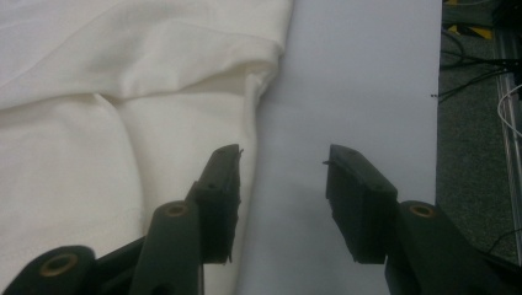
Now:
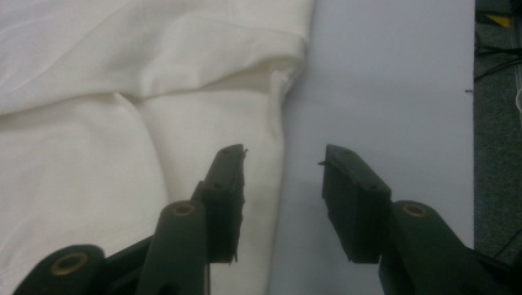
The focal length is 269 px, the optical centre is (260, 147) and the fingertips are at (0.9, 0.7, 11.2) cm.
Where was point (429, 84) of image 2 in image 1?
[396, 88]
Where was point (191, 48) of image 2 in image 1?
[172, 52]
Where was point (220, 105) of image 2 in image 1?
[198, 106]
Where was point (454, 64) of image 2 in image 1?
[421, 70]
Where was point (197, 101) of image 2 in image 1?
[176, 103]
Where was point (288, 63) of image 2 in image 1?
[263, 67]
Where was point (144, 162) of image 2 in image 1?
[121, 161]
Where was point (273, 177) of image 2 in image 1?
[246, 177]
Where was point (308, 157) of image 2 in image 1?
[281, 158]
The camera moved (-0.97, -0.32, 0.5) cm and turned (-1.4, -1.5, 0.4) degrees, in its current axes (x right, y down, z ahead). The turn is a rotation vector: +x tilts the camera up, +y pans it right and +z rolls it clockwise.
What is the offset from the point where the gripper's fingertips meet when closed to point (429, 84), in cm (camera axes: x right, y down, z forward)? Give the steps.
Match in image 1: (396, 88)
Lens distortion: small
Corrected for the turn = (396, 88) rotated by (1.4, 1.5, -0.4) degrees = (405, 79)
Disparity in x = 405 - 429 = -24 px
Pixels from centre = 405 - 260 = 145 px
Depth = (focal length · move right - pixels from centre · move ahead) / disparity = (269 · (-0.97) - 145 · 0.5) / (-24) = (-260.93 - 72.5) / (-24) = -333.43 / (-24) = 13.9 cm
Right of the camera = (x - centre x) · depth / focal length = (429 - 260) · 13.9 / 269 = 8.7 cm
Down from the camera = (y - centre y) · depth / focal length = (84 - 147) · 13.9 / 269 = -3.3 cm
From the fingertips = (right, down, depth) - fingertips = (8.7, -3.3, 13.9) - (0.9, 0.7, 11.2) = (7.8, -4.0, 2.7) cm
Would the fingertips close on that exact spot? no
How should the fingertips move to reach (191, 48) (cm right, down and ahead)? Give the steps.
Match in image 1: (172, 52)
Lens distortion: small
Corrected for the turn = (172, 52) rotated by (1.4, 1.5, -0.4) degrees = (178, 46)
Disparity in x = 178 - 191 = -13 px
Pixels from centre = 178 - 260 = -82 px
Depth = (focal length · move right - pixels from centre · move ahead) / disparity = (269 · (-0.97) - (-82) · 0.5) / (-13) = (-260.93 - (-41)) / (-13) = -219.93 / (-13) = 16.9 cm
Right of the camera = (x - centre x) · depth / focal length = (191 - 260) · 16.9 / 269 = -4.3 cm
Down from the camera = (y - centre y) · depth / focal length = (48 - 147) · 16.9 / 269 = -6.2 cm
From the fingertips = (right, down, depth) - fingertips = (-4.3, -6.2, 16.9) - (0.9, 0.7, 11.2) = (-5.2, -6.9, 5.7) cm
Would the fingertips close on that exact spot? no
